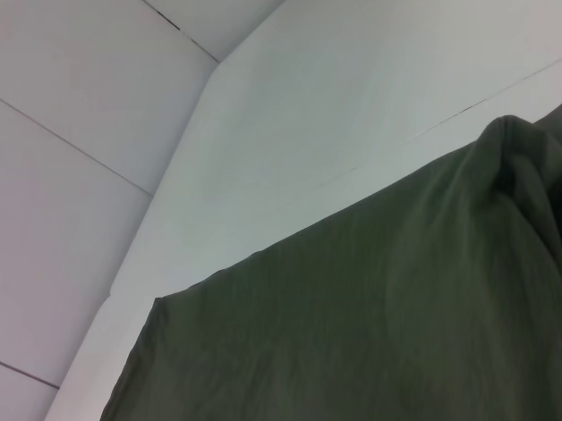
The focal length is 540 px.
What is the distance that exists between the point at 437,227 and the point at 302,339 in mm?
133

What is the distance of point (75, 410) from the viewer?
28.89 inches

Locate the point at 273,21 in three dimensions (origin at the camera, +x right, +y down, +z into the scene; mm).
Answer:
(-15, -367, 1059)

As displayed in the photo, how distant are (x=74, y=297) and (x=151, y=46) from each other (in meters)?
0.57

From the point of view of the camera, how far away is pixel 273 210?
57.6 cm

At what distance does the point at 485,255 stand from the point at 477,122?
0.402ft

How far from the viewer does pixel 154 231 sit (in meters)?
0.91

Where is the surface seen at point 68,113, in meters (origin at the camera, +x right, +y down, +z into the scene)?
(-0.395, -0.182, 1.021)

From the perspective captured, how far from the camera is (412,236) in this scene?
0.37 meters

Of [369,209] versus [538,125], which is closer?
[538,125]

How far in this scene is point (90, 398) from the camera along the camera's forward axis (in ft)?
2.34

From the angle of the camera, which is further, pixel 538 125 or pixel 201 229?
pixel 201 229

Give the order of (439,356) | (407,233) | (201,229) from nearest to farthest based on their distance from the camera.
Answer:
(439,356) → (407,233) → (201,229)

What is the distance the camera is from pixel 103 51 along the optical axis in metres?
1.10

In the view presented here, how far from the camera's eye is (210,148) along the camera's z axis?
91.8 centimetres

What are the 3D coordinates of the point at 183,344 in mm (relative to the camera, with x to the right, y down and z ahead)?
(-101, 138, 561)

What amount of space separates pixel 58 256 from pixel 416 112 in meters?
0.71

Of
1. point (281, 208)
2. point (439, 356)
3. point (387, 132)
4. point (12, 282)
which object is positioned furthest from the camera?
point (12, 282)

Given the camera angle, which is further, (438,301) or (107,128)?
(107,128)

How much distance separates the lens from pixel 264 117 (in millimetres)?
778

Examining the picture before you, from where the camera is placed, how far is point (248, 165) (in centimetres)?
71.8

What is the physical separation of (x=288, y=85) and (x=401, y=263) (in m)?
0.47

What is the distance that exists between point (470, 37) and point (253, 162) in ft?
1.09
